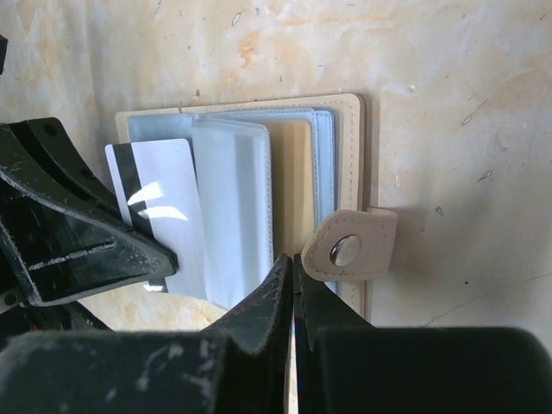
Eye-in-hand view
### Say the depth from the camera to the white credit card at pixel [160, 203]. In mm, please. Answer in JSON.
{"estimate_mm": 196}

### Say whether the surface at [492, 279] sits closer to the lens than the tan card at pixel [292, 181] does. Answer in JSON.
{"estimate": true}

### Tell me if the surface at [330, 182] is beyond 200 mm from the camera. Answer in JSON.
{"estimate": false}

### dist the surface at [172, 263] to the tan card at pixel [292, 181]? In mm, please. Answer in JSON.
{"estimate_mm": 92}

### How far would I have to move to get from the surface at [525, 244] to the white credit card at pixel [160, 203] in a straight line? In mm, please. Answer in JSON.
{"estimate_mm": 162}

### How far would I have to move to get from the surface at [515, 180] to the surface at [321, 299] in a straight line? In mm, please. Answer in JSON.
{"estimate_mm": 65}

